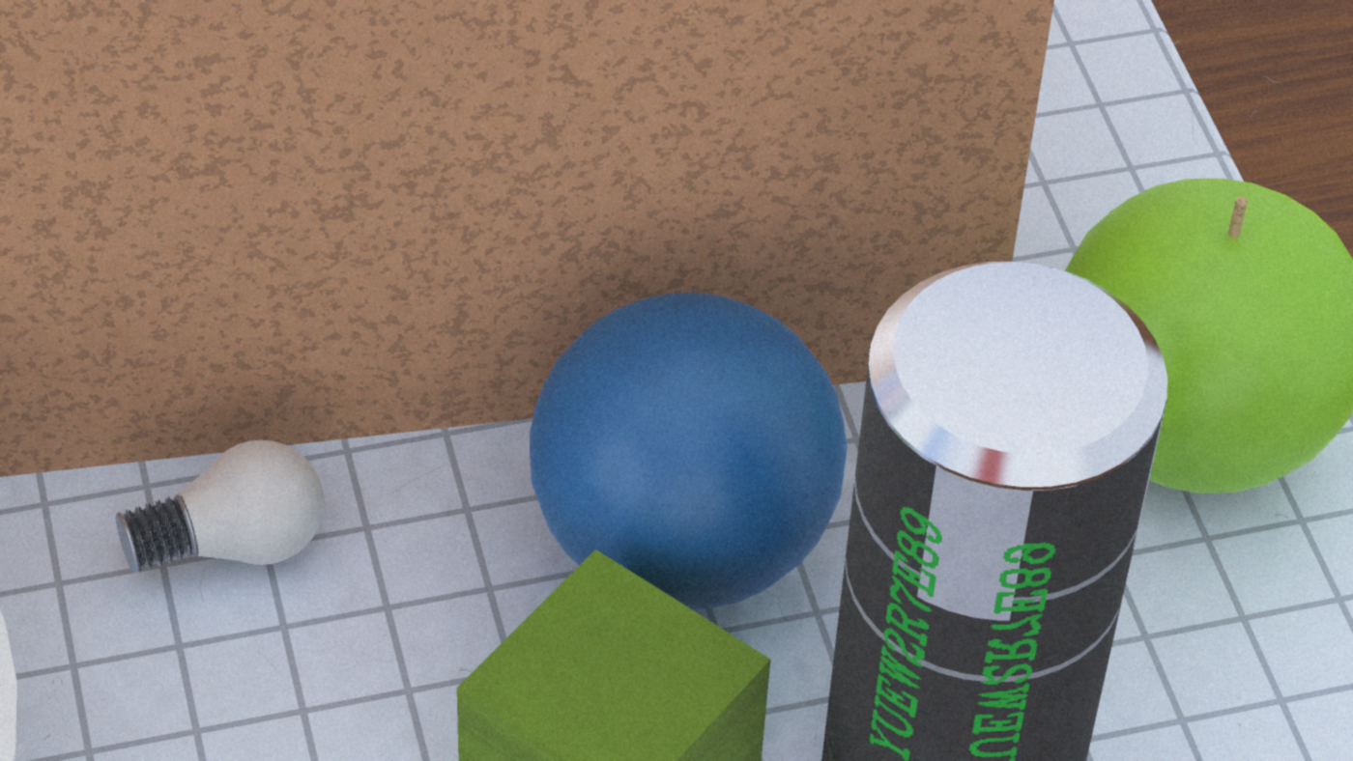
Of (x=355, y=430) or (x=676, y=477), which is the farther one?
(x=355, y=430)

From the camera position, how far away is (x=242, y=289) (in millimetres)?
707

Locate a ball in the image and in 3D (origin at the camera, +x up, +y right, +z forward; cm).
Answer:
(689, 447), at (-1.3, 0.3, 67.4)

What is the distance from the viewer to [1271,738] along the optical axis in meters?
0.705

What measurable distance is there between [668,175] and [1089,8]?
7.41 inches

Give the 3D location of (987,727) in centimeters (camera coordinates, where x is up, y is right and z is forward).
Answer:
(-6.5, 5.8, 63.3)

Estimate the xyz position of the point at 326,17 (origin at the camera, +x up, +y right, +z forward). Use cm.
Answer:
(7.0, -6.8, 65.3)

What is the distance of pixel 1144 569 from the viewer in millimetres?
733

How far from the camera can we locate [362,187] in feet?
2.265

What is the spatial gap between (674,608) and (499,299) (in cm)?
9.2

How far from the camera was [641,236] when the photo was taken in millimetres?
716

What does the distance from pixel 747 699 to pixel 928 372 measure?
100 millimetres

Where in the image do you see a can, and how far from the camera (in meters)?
[992,517], 0.586 meters

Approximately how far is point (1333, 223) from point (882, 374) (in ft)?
4.651

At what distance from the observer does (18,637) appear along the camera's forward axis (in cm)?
71.1

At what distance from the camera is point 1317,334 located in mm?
706

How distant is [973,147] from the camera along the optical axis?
2.340 feet

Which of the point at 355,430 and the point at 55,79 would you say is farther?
the point at 355,430

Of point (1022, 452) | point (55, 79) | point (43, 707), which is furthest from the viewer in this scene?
point (43, 707)
